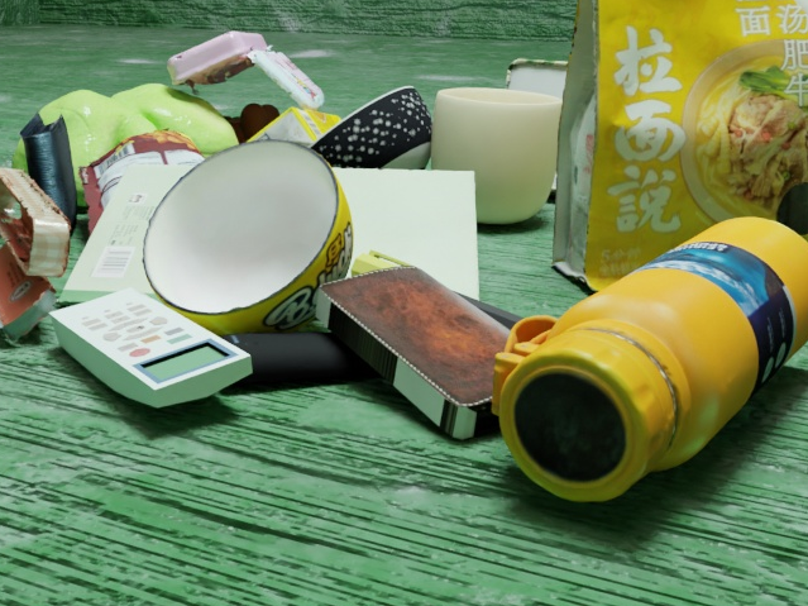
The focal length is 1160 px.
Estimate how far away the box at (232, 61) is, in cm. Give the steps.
Opposite edges: (167, 63), (323, 92)
True size across the line of sight ≈ 14.9 cm
Size in the image = √((323 - 167)² + (92 - 63)²) = 159 px
Distance = focal length · true size / size in the image = 1160 · 14.9 / 159 = 108.7 cm
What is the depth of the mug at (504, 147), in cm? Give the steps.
Opposite edges: (496, 88), (496, 224)
True size across the line of sight ≈ 10.7 cm
Size in the image = 224 - 88 = 136 px
Distance = focal length · true size / size in the image = 1160 · 10.7 / 136 = 91.3 cm
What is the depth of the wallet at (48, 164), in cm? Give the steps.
Opposite edges: (51, 123), (70, 228)
True size across the line of sight ≈ 7.9 cm
Size in the image = √((70 - 51)² + (228 - 123)²) = 107 px
Distance = focal length · true size / size in the image = 1160 · 7.9 / 107 = 85.6 cm
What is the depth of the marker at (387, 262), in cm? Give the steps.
Opposite edges: (354, 260), (521, 316)
True size across the line of sight ≈ 9.9 cm
Size in the image = √((521 - 354)² + (316 - 260)²) = 176 px
Distance = focal length · true size / size in the image = 1160 · 9.9 / 176 = 65.2 cm
